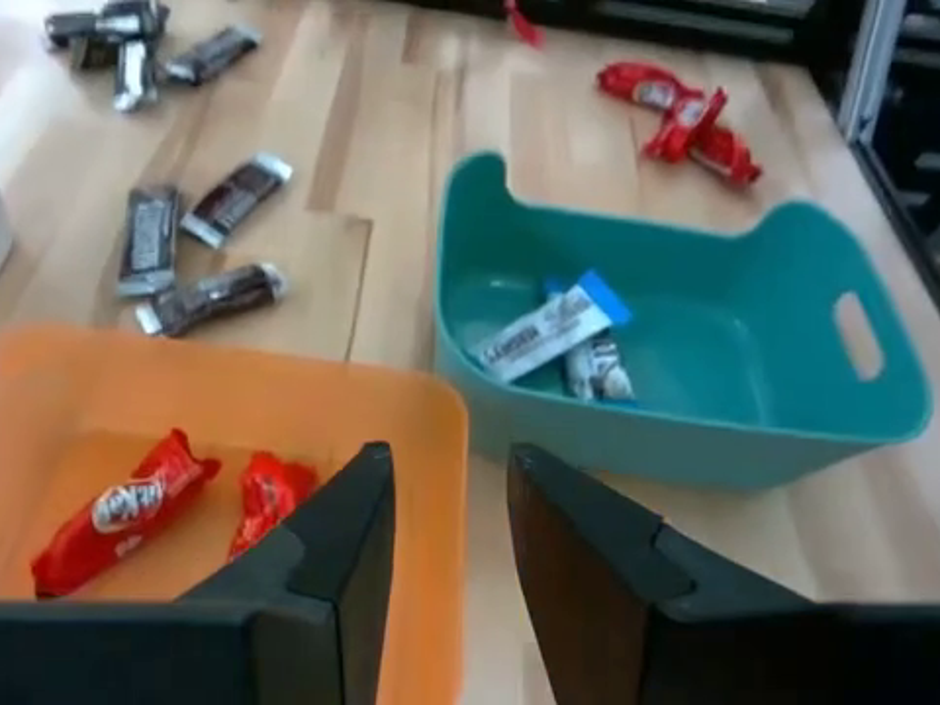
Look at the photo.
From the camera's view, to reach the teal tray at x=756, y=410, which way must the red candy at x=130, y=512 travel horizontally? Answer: Right.
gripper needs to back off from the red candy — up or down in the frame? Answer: Up.
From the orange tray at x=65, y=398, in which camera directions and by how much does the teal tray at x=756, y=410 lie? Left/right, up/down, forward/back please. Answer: Right: 0.331 m; down: 0.010 m; forward: 0.061 m.
